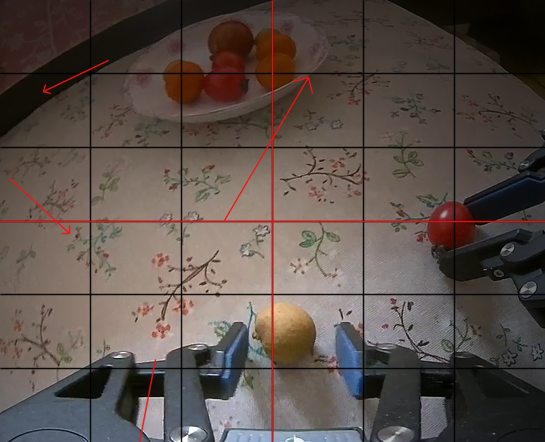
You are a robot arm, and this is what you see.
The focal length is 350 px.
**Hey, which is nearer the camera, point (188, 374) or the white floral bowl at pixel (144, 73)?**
point (188, 374)

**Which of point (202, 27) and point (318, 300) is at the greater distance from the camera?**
point (202, 27)

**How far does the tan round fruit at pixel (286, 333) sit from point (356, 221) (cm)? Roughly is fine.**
8 centimeters

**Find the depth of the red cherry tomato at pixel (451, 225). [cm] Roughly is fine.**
17 centimeters

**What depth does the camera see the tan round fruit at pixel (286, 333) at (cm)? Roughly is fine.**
15 centimeters

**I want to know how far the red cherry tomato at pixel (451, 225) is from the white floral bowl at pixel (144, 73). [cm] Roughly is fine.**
29 centimeters

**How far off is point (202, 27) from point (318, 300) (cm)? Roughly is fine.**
31 centimeters

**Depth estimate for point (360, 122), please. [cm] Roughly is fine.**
25 centimeters

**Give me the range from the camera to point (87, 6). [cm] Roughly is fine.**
31 centimeters

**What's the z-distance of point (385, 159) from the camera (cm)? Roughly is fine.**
23 centimeters

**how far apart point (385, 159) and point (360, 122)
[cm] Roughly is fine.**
4 centimeters

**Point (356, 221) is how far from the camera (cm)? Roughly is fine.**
20 centimeters

